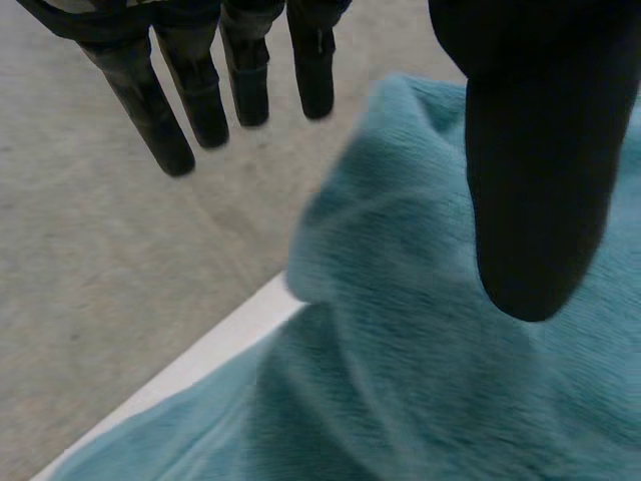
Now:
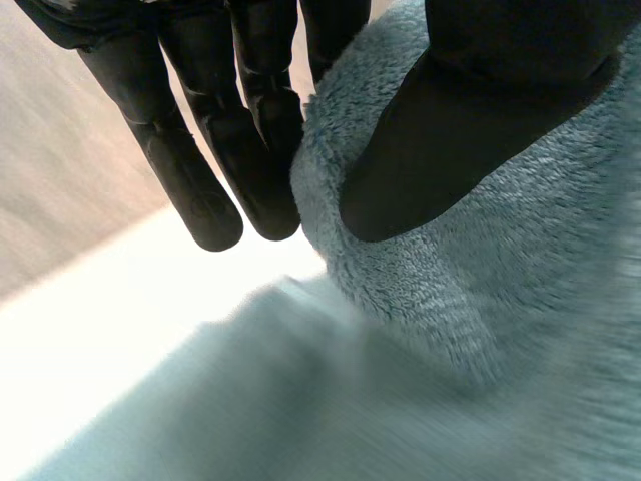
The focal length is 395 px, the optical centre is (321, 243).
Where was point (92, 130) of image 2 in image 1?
[284, 143]
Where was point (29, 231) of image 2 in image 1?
[245, 246]
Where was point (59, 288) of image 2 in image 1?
[277, 295]
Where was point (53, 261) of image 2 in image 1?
[266, 272]
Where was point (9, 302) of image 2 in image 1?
[237, 312]
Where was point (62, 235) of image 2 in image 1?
[271, 247]
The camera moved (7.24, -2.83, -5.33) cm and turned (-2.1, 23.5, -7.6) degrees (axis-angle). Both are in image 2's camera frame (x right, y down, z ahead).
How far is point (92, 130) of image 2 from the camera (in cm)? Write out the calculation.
In image 1: (284, 143)
Lens distortion: small
Corrected for the turn = (284, 143) rotated by (2.1, -23.5, 7.6) degrees = (120, 97)
Disparity in y = 97 - 130 = -33 px
Pixels from centre = 97 - 243 = -146 px
Depth = (focal length × move down - pixels from centre × move ahead) / disparity = (395 × (-2.83) - (-146) × (-5.33)) / (-33) = (-1117.85 - 778.18) / (-33) = -1896.03 / (-33) = 57.5 cm
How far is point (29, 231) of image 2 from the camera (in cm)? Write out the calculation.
In image 1: (245, 246)
Lens distortion: small
Corrected for the turn = (245, 246) rotated by (2.1, -23.5, 7.6) degrees = (52, 206)
Disparity in y = 206 - 231 = -25 px
Pixels from centre = 206 - 243 = -37 px
Depth = (focal length × move down - pixels from centre × move ahead) / disparity = (395 × (-2.83) - (-37) × (-5.33)) / (-25) = (-1117.85 - 197.21) / (-25) = -1315.06 / (-25) = 52.6 cm
